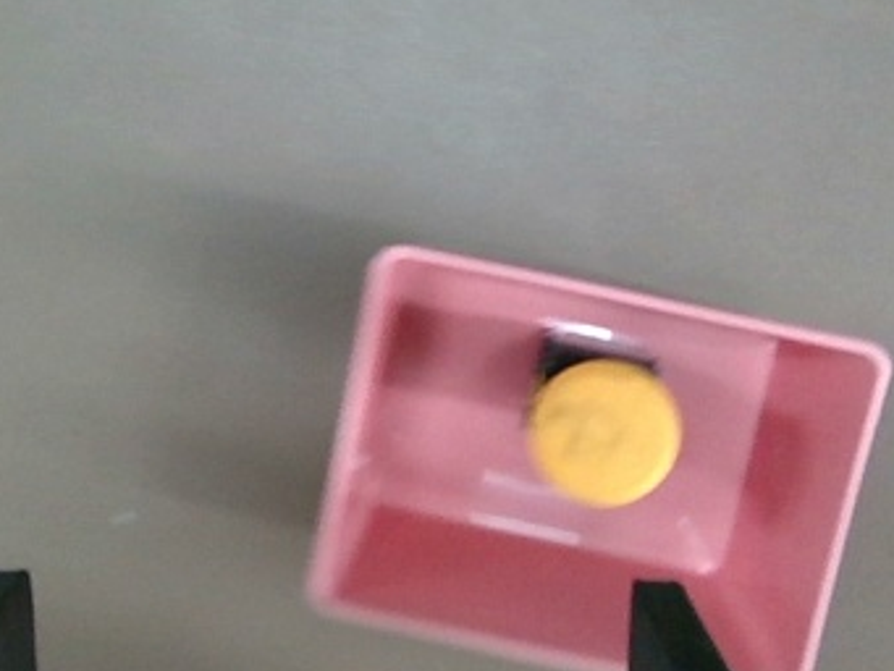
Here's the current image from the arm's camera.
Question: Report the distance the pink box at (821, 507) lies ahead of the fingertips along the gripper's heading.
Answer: 13.1 centimetres

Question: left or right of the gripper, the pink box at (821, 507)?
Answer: Right

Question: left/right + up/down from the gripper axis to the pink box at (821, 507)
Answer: Right by 13.5 centimetres, down by 3.6 centimetres

